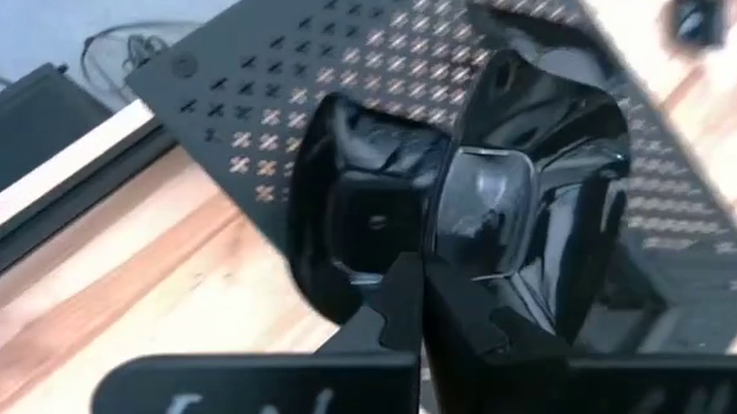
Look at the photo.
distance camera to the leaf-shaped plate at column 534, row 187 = 17 cm
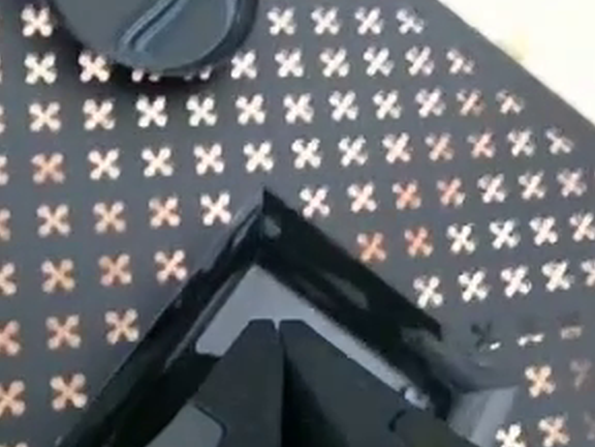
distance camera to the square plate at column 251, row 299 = 13 cm
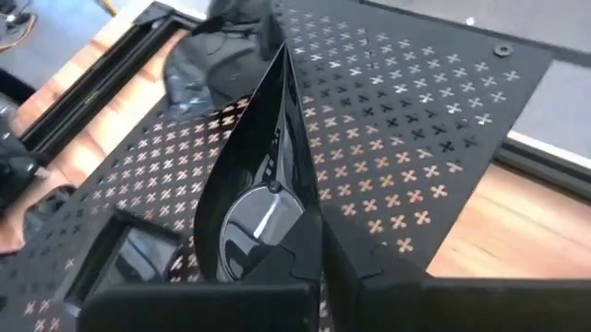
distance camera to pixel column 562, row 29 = 124 cm
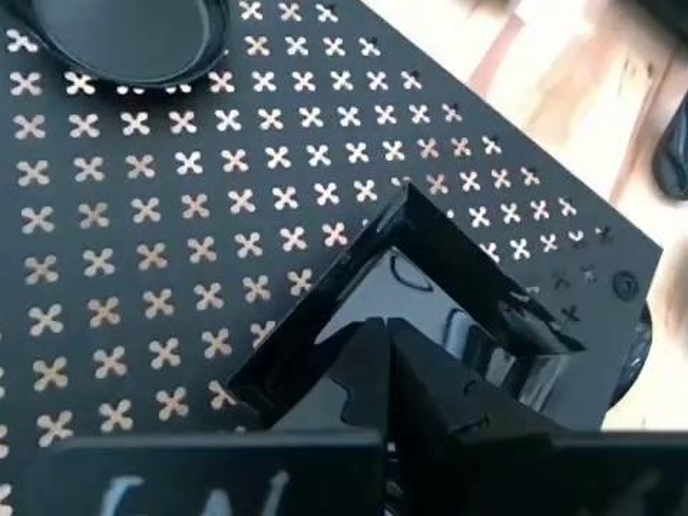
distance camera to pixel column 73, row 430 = 9 cm
